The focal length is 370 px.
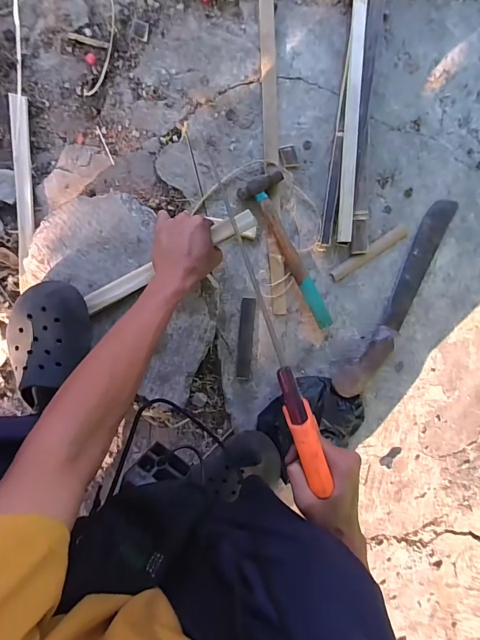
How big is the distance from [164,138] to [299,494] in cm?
57.6

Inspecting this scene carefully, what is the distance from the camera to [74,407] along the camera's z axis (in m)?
0.336

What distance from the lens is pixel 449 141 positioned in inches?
26.53

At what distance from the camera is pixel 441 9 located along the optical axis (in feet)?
2.109

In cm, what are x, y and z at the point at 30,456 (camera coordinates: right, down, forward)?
(-17.1, 11.1, 29.9)

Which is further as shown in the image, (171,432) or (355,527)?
(171,432)

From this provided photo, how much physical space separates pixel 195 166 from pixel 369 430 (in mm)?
585

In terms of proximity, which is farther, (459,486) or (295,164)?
(459,486)

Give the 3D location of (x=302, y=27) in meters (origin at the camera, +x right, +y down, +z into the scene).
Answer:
(0.106, -0.496, 0.622)

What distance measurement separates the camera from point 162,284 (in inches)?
19.20

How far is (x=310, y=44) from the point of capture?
62.5 centimetres

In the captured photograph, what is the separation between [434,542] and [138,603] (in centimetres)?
70.1

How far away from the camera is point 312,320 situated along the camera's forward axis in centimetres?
66.9

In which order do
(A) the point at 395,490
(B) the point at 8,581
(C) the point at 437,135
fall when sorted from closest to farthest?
1. (B) the point at 8,581
2. (C) the point at 437,135
3. (A) the point at 395,490

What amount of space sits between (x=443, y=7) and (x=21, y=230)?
82.0 cm

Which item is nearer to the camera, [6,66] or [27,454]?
[27,454]

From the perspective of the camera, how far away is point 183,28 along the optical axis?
2.013 feet

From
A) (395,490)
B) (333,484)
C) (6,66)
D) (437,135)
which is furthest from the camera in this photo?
(395,490)

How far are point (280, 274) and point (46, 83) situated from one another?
0.497 m

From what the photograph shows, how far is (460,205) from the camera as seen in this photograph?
2.245ft

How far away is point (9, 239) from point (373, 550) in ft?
3.012

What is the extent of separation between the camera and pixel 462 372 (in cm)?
72.1

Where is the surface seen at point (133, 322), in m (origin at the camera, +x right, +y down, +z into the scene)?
(-0.126, 0.002, 0.434)
